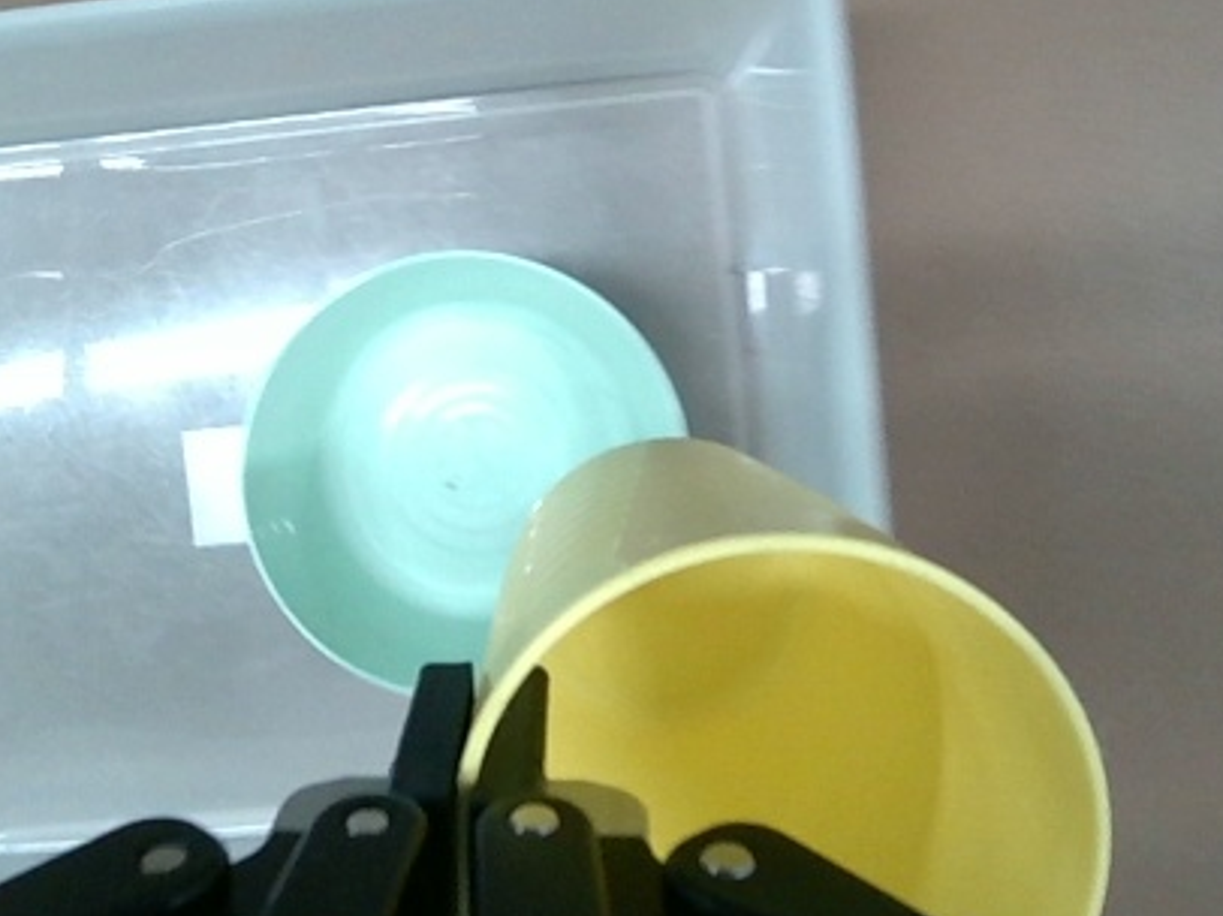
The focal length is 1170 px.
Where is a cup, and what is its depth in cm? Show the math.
Location: (459, 378)
Edges: (284, 611), (577, 283)
Span in pixels = √((577 - 284)² + (611 - 283)²) = 440 px
True span ≈ 12.6 cm
Depth = focal length · true span / span in pixels = 1170 · 12.6 / 440 = 33.5 cm
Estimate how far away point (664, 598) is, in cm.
21.1
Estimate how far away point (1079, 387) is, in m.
0.344
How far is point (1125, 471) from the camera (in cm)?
34.4
